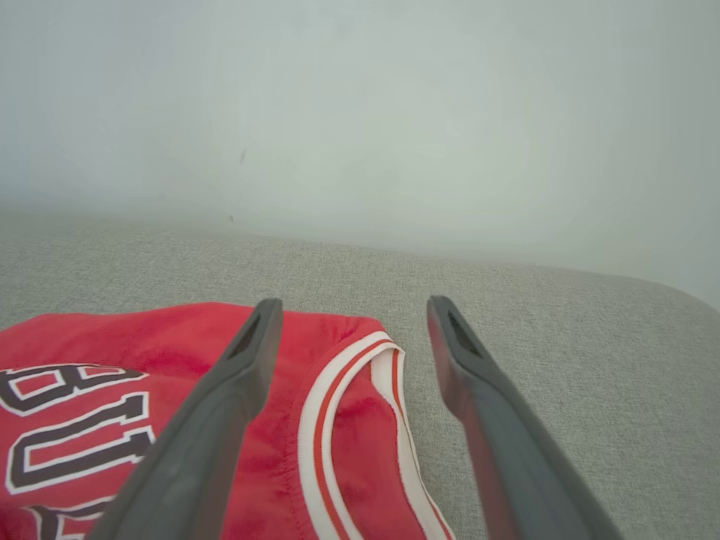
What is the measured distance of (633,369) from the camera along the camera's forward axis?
0.737ft

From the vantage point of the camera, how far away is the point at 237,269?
28.6cm

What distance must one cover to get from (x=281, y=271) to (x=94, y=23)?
1.154 feet

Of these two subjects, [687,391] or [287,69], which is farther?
[287,69]

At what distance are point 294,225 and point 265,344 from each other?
43.8 centimetres

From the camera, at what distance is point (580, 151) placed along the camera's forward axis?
420mm

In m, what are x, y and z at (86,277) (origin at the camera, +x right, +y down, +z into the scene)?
(-0.203, 0.005, 0.272)

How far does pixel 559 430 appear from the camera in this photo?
7.38 inches

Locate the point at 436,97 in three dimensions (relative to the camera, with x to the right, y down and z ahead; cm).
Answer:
(8.2, -18.5, 40.4)

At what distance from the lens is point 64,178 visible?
0.506 metres

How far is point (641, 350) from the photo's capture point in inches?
9.39

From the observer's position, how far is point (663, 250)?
1.579 feet

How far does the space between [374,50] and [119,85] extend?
0.954ft

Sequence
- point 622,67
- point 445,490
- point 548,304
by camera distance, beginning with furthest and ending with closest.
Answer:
point 622,67 → point 548,304 → point 445,490

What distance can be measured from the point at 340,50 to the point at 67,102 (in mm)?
335

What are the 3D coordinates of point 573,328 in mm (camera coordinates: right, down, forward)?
(151, 41, 251)

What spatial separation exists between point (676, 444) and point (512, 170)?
1.098 feet

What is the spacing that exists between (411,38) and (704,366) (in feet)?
1.230

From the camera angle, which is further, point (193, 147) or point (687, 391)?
point (193, 147)

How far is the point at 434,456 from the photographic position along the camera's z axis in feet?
0.568

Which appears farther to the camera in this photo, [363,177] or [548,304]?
[363,177]

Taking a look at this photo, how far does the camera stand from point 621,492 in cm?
16.3

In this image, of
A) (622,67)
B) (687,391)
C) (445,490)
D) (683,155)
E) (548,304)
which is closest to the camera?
(445,490)
